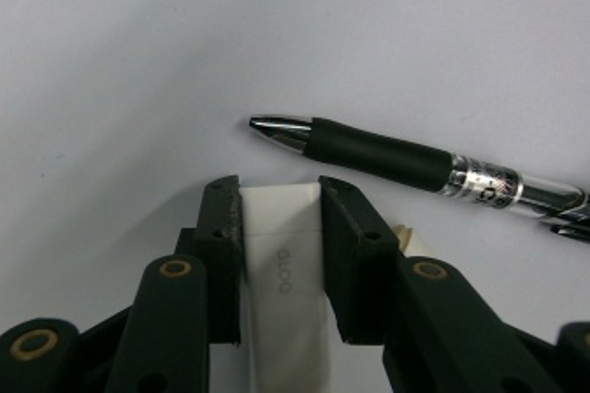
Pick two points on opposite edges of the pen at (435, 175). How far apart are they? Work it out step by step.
True size ≈ 1.1 cm
Edge pixels: (431, 191), (442, 152)
Size in the image = √((442 - 431)² + (191 - 152)²) = 41 px
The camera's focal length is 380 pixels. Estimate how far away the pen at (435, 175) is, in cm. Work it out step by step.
Depth = focal length · true size / size in the image = 380 · 1.1 / 41 = 10.2 cm
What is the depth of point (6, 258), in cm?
11.1
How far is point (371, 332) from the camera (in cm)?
7.6
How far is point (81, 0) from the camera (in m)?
0.109
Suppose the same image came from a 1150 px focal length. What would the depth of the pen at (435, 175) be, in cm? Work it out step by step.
Depth = focal length · true size / size in the image = 1150 · 1.1 / 41 = 30.9 cm
